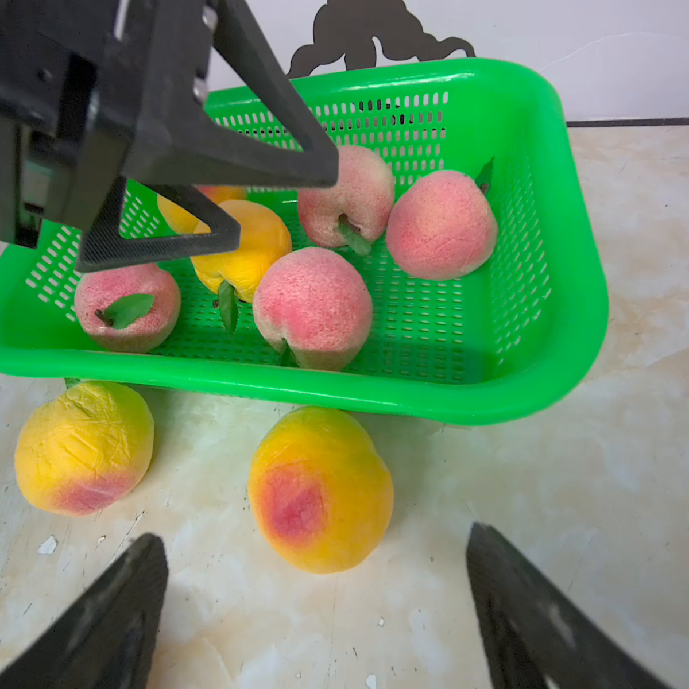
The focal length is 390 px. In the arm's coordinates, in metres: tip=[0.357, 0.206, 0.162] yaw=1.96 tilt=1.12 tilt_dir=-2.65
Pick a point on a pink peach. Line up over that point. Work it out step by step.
Pink peach: at (314, 305)
Spot straight below the gripper: (375, 605)
Error right in the image ≈ -0.017 m
Error up in the image ≈ 0.138 m
Image right, in the arm's axes = (cos(yaw), sin(yaw)) = (cos(1.96), sin(1.96)) = (-0.379, 0.925)
Image up, in the arm's axes = (-sin(yaw), cos(yaw)) = (-0.925, -0.379)
Move = error right * image right + error up * image up = -0.017 * (-0.379, 0.925) + 0.138 * (-0.925, -0.379) = (-0.121, -0.068) m
Target = tip + move = (0.357, 0.206) + (-0.121, -0.068) = (0.236, 0.138) m
Length of the move = sqrt((-0.121)^2 + (-0.068)^2) = 0.139 m
Lined up to begin with (within 0.02 m)? 0.139 >= 0.02, so no
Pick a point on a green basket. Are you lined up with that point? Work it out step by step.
Green basket: at (483, 345)
Spot straight below the gripper: (375, 605)
Error right in the image ≈ 0.088 m
Error up in the image ≈ 0.140 m
Image right, in the arm's axes = (cos(yaw), sin(yaw)) = (cos(1.96), sin(1.96)) = (-0.379, 0.925)
Image up, in the arm's axes = (-sin(yaw), cos(yaw)) = (-0.925, -0.379)
Move = error right * image right + error up * image up = 0.088 * (-0.379, 0.925) + 0.140 * (-0.925, -0.379) = (-0.163, 0.028) m
Target = tip + move = (0.357, 0.206) + (-0.163, 0.028) = (0.194, 0.234) m
Length of the move = sqrt((-0.163)^2 + 0.028^2) = 0.165 m
Lined up (within 0.02 m)? 0.165 >= 0.02, so no
